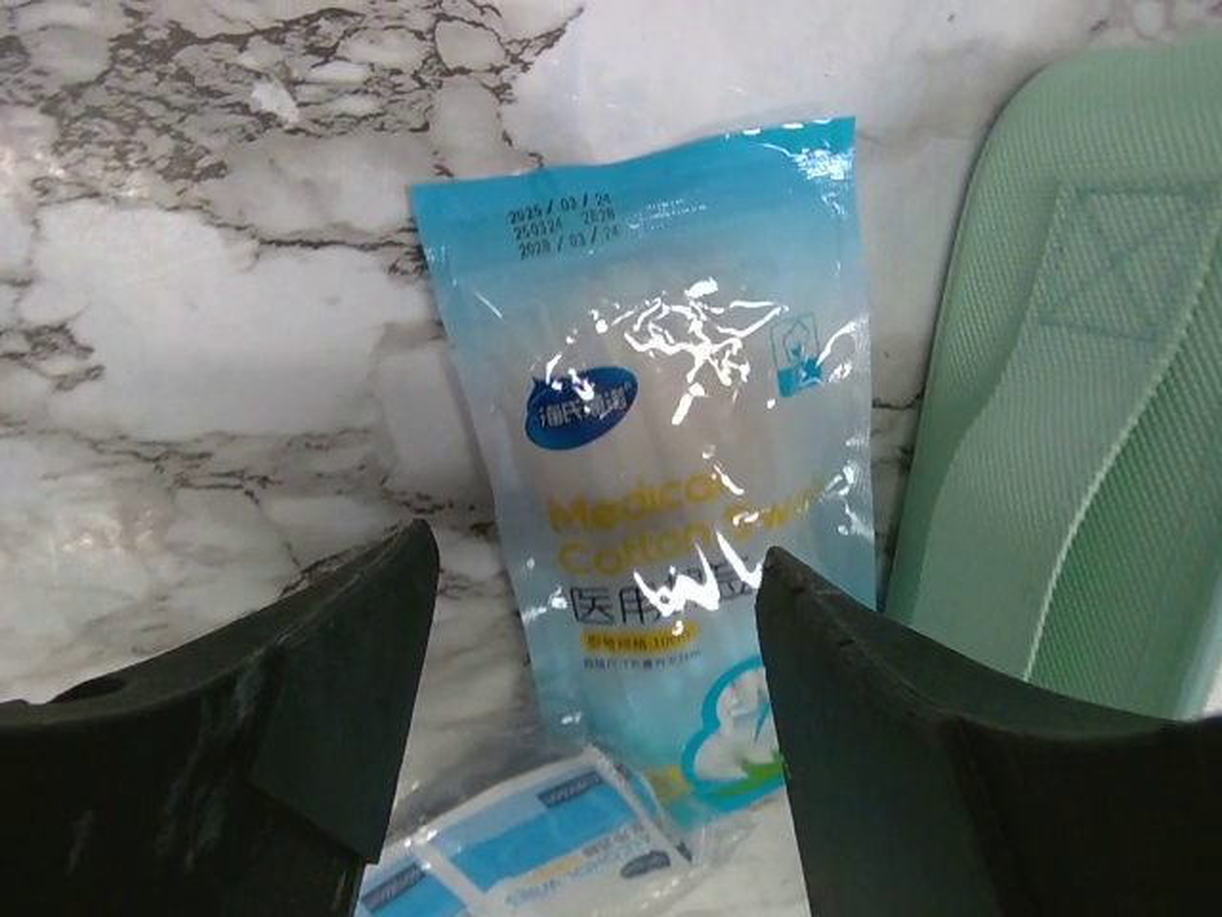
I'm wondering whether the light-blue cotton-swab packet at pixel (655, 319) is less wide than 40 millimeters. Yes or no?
no
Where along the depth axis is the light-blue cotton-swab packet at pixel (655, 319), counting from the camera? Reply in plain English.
Roughly 164 millimeters from the viewpoint.
